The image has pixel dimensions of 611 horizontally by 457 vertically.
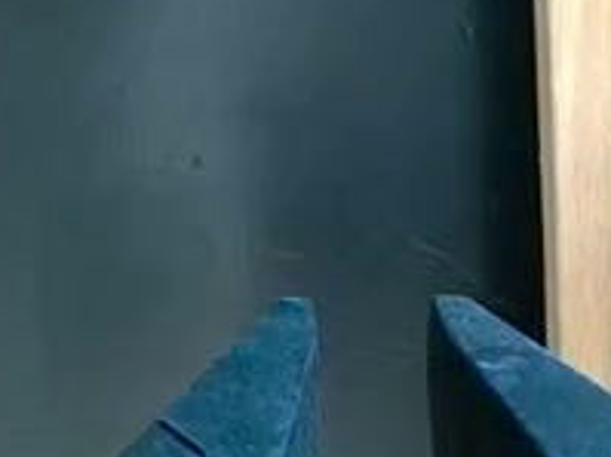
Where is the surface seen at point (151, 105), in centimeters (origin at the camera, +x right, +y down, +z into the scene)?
(-4.0, -3.2, 26.0)

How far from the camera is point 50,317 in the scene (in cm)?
26.1

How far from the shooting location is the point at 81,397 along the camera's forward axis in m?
0.262

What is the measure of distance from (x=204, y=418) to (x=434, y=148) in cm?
19.3

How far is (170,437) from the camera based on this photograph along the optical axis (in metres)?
0.074

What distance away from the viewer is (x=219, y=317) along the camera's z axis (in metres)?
0.262

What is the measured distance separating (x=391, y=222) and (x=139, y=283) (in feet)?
0.222

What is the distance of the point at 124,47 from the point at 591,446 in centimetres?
20.9

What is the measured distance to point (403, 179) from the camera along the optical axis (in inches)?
10.32

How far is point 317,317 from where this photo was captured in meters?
0.262

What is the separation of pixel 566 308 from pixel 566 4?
0.210 ft

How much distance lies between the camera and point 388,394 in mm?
263

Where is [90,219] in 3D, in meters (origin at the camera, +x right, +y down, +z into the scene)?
(-0.056, -0.003, 0.261)

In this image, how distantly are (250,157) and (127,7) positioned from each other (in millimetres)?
51

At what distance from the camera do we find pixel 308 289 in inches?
10.33

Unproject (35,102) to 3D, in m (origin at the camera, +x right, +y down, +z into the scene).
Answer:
(-0.071, -0.033, 0.260)

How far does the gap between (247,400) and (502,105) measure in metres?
0.196

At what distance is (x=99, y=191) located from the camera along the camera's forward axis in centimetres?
26.1
